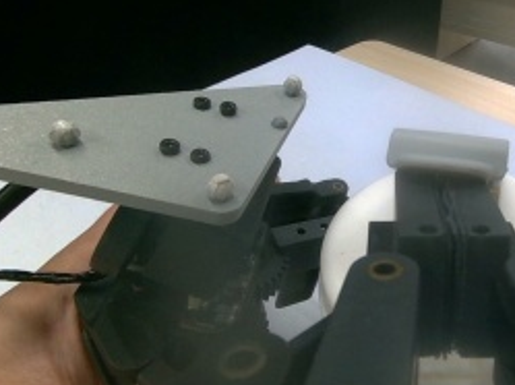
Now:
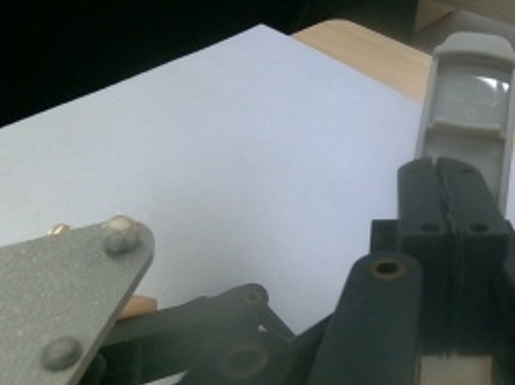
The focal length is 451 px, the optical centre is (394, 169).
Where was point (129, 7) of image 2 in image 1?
[188, 41]
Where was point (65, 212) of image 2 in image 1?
hidden
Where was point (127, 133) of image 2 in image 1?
hidden
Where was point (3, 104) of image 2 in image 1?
hidden
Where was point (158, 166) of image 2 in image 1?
hidden
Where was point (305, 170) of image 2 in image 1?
[355, 150]
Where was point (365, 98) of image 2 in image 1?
[400, 97]
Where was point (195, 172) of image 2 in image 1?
hidden
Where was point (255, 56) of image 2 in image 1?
[306, 70]
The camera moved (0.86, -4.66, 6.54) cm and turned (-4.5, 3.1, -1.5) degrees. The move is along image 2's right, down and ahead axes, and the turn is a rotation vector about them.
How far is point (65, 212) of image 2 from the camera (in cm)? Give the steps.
In image 1: hidden, so can't triangulate
Estimated depth ~ 27.1 cm
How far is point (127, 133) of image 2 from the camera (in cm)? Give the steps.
In image 1: hidden, so can't triangulate
Estimated depth ~ 32.8 cm
